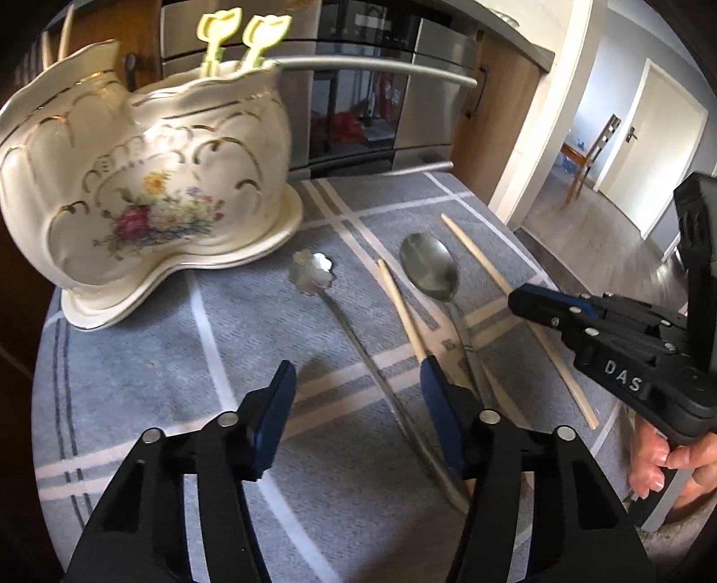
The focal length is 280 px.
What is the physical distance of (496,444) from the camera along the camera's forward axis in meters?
0.061

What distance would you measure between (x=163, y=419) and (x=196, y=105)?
142 mm

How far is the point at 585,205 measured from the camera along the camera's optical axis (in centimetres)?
171.7

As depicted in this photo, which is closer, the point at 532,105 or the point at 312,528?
the point at 312,528

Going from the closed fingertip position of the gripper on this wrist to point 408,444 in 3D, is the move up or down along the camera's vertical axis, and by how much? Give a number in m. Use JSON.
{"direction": "down", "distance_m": 0.035}

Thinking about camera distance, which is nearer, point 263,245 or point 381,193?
point 263,245

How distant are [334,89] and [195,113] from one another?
0.340m

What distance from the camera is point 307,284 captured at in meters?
0.164

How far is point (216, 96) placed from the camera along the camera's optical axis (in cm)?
7.6

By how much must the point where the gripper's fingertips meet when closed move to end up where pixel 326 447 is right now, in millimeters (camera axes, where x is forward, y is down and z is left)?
(-20, 34, 14)

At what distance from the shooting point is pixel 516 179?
0.841m

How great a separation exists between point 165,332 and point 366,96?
17.15 inches

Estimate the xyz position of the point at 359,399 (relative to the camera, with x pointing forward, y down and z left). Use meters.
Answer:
(0.127, 0.050, 0.000)

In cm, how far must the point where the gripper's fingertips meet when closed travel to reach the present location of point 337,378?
1.2

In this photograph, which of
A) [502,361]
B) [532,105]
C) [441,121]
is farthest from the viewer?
[532,105]

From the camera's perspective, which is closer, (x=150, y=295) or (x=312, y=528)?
(x=312, y=528)

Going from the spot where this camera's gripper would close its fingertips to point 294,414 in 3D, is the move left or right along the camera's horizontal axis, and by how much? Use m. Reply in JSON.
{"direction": "left", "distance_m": 0.030}

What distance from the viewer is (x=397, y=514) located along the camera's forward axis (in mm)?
94

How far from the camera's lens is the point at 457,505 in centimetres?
9.7

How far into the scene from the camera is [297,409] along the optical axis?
120 millimetres

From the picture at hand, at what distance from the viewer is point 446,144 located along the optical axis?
56.7cm

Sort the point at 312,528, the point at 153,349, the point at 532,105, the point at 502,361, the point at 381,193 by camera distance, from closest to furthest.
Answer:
the point at 312,528
the point at 153,349
the point at 502,361
the point at 381,193
the point at 532,105

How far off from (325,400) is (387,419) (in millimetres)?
31

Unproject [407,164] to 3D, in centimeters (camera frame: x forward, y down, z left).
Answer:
(54.1, -28.3, -10.5)

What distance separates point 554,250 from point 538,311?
1362 millimetres

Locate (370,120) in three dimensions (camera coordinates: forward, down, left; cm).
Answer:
(40.9, -30.3, -2.0)

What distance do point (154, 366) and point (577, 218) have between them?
2.257 metres
